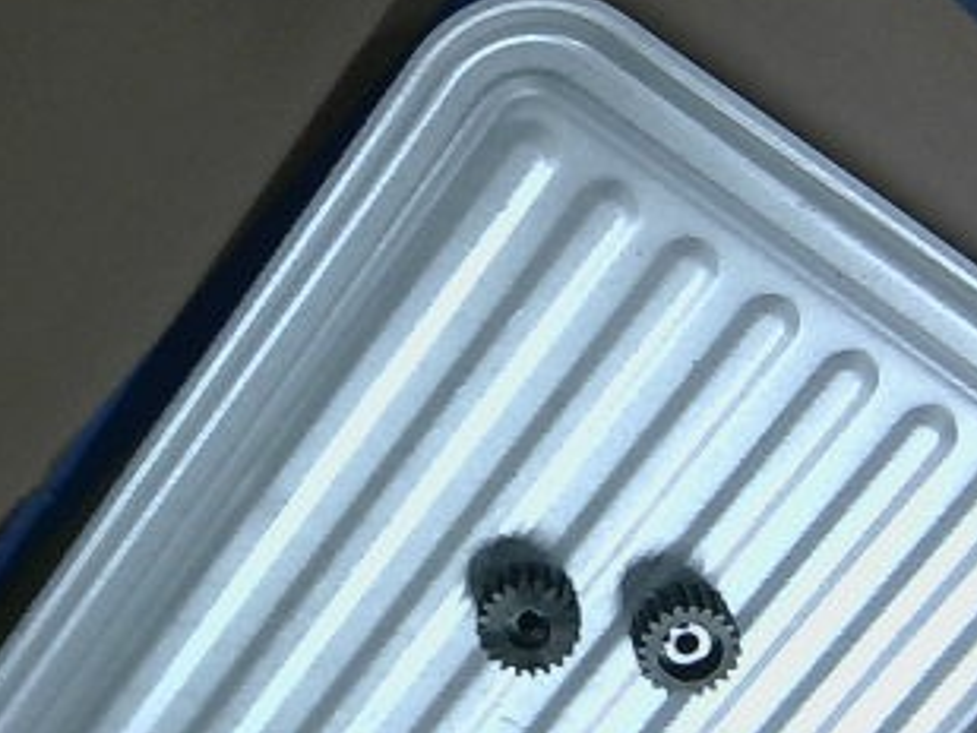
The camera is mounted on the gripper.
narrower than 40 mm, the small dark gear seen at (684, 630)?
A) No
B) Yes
B)

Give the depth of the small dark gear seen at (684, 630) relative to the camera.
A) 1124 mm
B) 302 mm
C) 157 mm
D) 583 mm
B)

